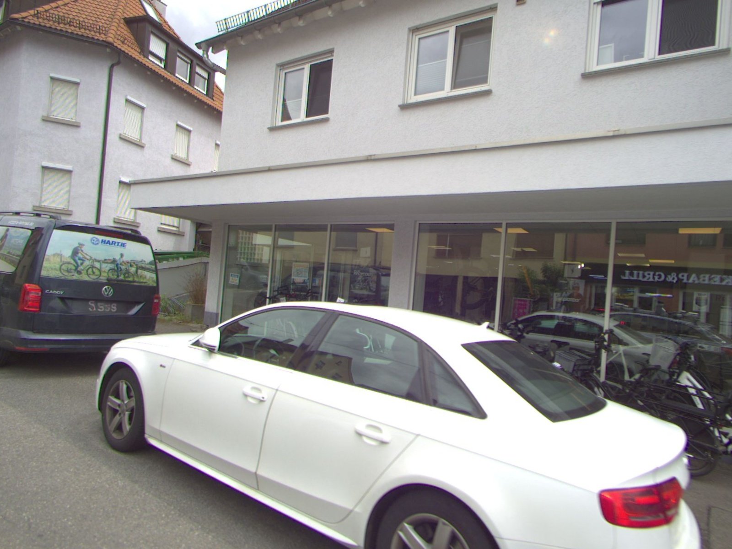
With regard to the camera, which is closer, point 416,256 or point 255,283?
point 416,256

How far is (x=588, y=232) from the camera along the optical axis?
320 inches

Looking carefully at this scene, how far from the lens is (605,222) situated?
5674 mm

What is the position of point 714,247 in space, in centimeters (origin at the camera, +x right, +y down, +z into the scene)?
(684, -51, 846)

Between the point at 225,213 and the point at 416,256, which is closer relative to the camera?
the point at 416,256

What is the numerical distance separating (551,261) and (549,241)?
4474 millimetres

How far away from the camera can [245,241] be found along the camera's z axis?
1843 cm

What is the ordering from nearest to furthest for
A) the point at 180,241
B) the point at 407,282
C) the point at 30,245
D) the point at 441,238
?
the point at 30,245, the point at 407,282, the point at 441,238, the point at 180,241

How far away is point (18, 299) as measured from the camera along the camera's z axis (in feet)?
17.4

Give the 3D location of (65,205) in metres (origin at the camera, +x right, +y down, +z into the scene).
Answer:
(-10.40, -2.30, 16.43)

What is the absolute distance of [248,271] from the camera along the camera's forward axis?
15.7 metres

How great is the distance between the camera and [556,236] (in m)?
8.93

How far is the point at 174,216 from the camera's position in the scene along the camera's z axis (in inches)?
396

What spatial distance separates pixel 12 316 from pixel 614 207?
23.0 feet

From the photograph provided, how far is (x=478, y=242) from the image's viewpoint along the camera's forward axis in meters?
11.2

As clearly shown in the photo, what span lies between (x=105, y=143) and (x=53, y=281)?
1355 cm

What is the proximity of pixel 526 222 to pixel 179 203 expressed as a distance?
6.08m

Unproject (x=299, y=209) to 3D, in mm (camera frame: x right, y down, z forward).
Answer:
(-1091, -1039, 7675)

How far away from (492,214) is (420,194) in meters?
1.43

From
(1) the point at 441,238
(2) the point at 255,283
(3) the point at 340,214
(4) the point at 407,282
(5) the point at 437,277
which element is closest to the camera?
(4) the point at 407,282

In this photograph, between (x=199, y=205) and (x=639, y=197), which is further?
(x=199, y=205)

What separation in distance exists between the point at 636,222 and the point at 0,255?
7.76m

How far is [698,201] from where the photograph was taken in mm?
4672
